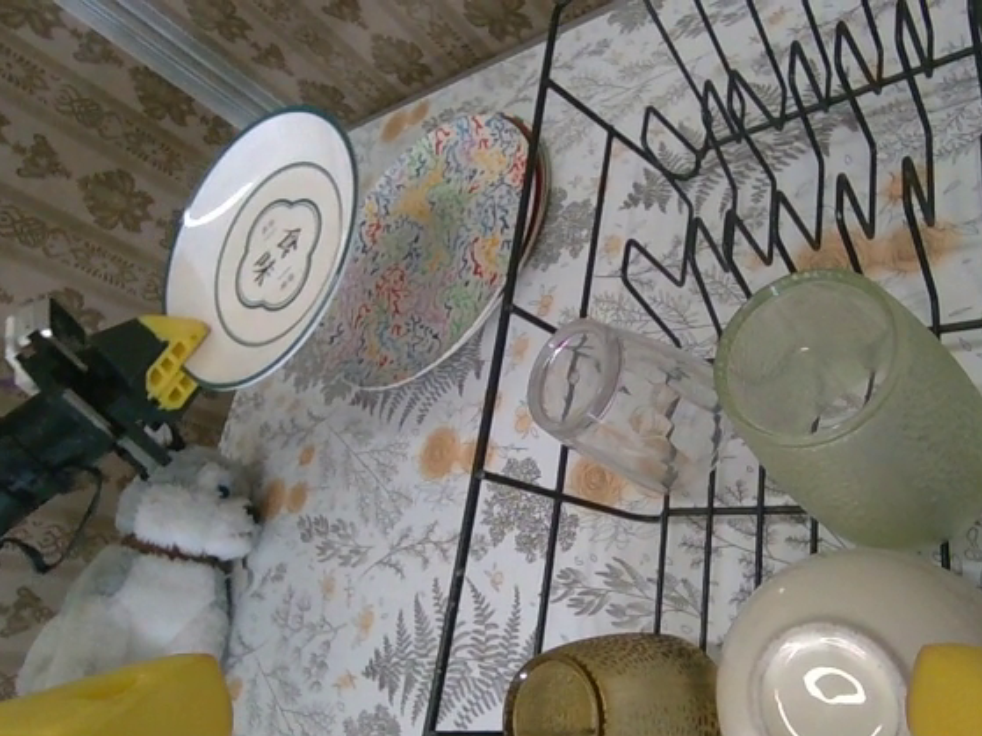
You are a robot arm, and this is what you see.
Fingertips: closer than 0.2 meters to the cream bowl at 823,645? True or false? True.
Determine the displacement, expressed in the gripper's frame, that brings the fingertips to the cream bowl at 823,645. Right: 0.084 meters; down: 0.086 meters; forward: 0.098 meters.
